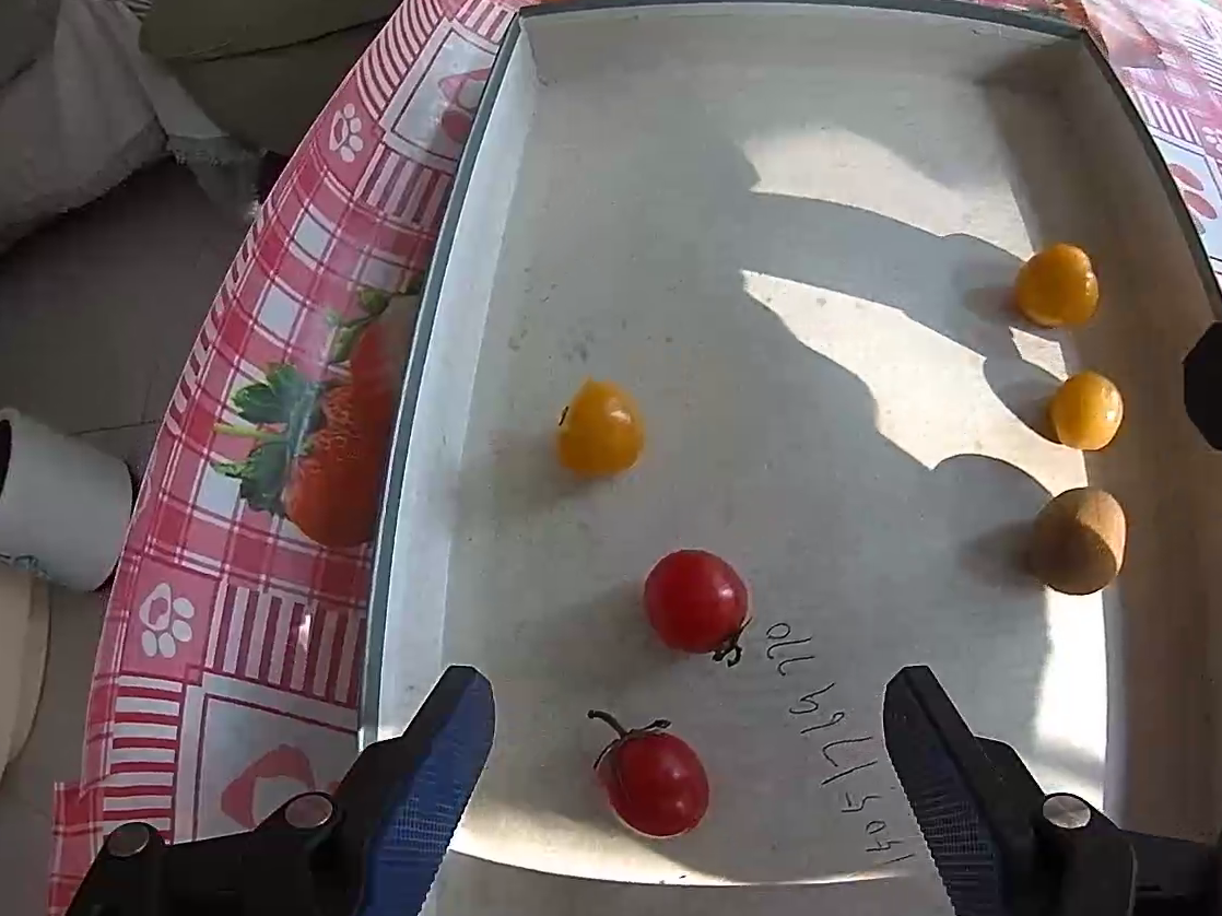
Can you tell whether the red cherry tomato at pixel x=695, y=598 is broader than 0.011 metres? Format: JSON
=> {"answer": true}
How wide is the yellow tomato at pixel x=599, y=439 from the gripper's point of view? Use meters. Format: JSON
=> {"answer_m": 0.020}
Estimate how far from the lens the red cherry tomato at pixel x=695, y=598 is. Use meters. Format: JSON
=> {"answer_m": 0.137}
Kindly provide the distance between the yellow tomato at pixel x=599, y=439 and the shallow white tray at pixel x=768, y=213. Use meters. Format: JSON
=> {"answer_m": 0.091}
